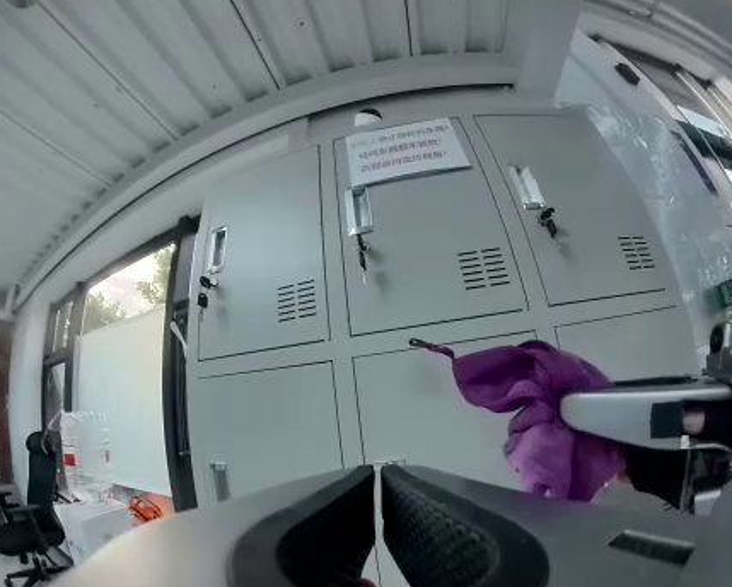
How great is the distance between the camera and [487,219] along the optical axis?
38.9cm

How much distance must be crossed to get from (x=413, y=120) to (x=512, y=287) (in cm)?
40.1

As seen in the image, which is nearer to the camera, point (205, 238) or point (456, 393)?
point (456, 393)

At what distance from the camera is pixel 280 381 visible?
1.184 feet

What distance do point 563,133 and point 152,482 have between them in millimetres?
2373

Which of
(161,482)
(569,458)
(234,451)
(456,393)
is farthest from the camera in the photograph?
(161,482)

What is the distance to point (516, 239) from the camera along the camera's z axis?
0.367 metres

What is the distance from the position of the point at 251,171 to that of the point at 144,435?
5.719 ft

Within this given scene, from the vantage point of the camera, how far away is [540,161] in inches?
16.30

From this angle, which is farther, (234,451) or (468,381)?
(234,451)

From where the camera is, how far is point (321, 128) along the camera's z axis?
4.124 ft

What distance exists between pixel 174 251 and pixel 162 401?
965 mm

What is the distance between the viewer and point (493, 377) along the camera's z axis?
16.7 cm

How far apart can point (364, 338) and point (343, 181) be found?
0.966 feet

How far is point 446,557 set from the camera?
5.0 centimetres

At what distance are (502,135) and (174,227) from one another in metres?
2.067

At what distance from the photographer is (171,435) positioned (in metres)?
1.058

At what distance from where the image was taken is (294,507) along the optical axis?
0.195 ft

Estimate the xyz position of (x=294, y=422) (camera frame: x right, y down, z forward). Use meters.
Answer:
(-0.106, 0.184, 0.335)

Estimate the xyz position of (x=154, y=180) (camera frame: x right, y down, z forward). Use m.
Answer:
(-1.338, -0.782, 1.374)

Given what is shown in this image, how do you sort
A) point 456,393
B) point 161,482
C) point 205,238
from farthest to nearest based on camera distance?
point 161,482
point 205,238
point 456,393

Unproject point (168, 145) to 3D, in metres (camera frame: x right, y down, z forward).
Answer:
(-1.254, -1.002, 1.370)

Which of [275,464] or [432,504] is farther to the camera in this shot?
[275,464]
